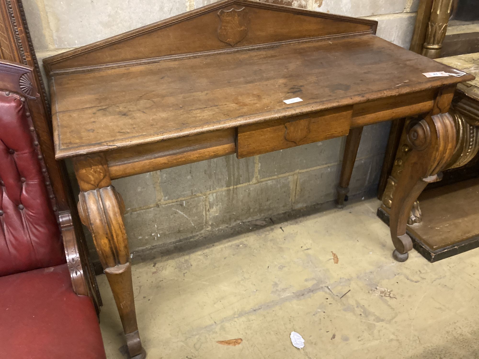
The depth at the carved shield on apron seen at (232, 25) is 1.9 m.
